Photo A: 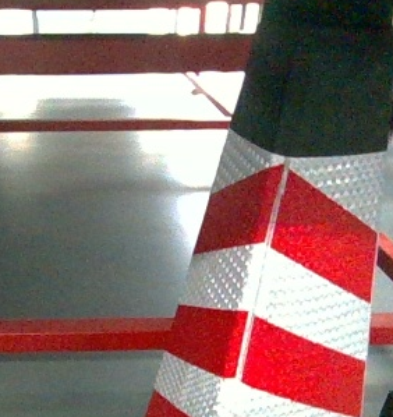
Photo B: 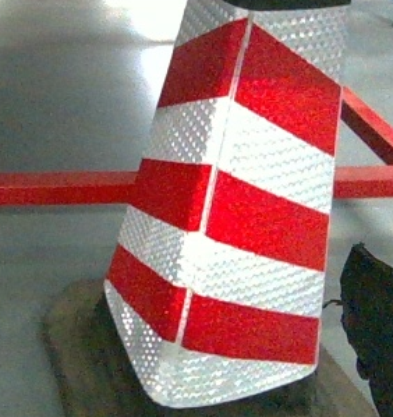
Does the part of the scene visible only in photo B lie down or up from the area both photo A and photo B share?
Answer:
down
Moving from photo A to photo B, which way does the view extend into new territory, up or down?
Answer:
down
